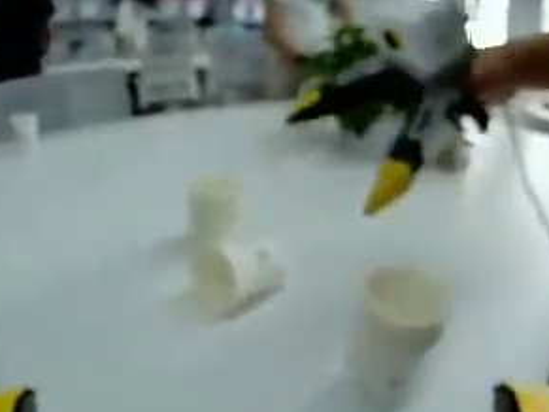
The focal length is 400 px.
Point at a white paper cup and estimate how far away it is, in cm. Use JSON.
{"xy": [236, 276], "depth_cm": 41.4}
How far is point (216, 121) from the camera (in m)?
1.26
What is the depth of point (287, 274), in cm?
50.3
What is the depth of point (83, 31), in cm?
498.5
